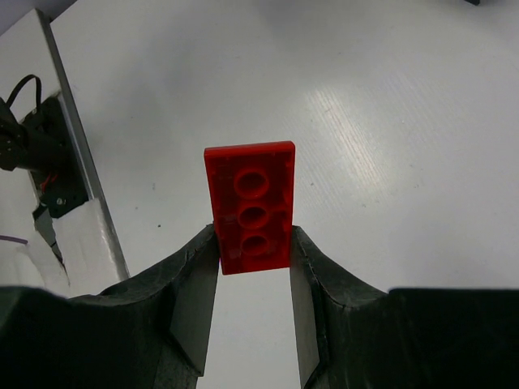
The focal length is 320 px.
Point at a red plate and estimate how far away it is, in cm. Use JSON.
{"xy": [250, 198], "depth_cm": 12.0}
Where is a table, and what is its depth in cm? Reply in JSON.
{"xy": [405, 121], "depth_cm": 35.2}
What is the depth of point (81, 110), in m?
0.515
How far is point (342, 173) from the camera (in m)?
0.366
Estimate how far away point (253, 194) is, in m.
0.120
